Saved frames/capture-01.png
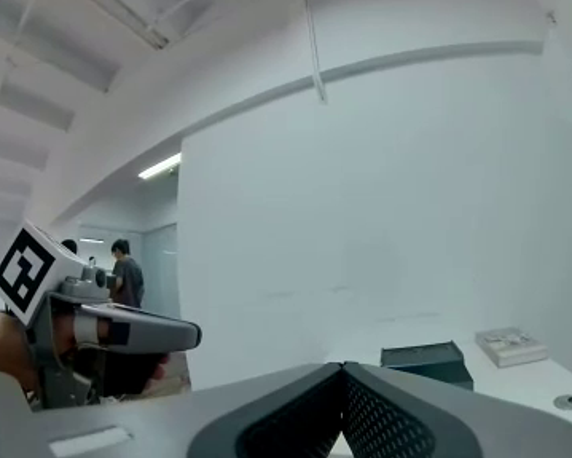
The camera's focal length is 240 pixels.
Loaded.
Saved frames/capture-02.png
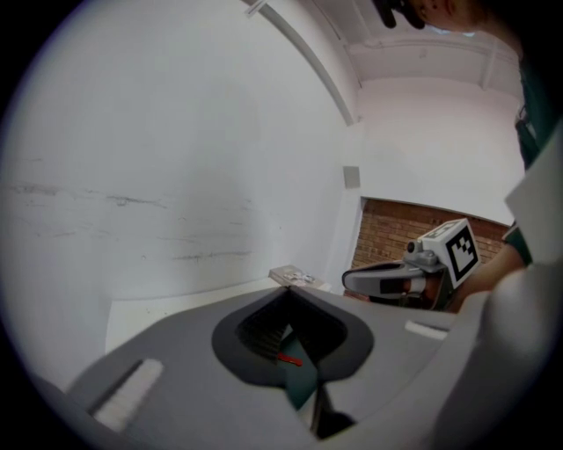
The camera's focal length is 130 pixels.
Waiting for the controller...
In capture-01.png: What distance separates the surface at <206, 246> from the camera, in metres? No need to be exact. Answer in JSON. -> {"value_m": 1.4}
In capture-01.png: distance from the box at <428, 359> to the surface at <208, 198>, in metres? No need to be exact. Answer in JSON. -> {"value_m": 1.3}
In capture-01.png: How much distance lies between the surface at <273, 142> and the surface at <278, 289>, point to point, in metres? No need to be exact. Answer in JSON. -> {"value_m": 0.7}
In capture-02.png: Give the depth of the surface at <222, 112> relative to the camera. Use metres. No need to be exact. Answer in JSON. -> {"value_m": 0.3}
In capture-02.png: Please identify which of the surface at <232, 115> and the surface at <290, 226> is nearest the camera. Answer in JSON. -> {"value": "surface at <232, 115>"}
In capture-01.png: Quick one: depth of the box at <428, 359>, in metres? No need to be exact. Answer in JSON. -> {"value_m": 0.5}
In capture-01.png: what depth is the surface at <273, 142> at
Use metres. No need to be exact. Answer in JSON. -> {"value_m": 1.3}
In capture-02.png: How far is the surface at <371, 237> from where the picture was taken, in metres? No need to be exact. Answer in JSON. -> {"value_m": 1.2}
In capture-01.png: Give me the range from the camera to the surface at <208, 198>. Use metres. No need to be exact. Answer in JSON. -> {"value_m": 1.4}
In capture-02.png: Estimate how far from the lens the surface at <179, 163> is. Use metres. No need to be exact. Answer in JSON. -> {"value_m": 0.3}
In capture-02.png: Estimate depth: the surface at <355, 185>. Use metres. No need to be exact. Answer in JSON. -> {"value_m": 1.1}
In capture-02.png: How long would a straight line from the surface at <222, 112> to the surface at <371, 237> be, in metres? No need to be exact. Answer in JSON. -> {"value_m": 1.5}
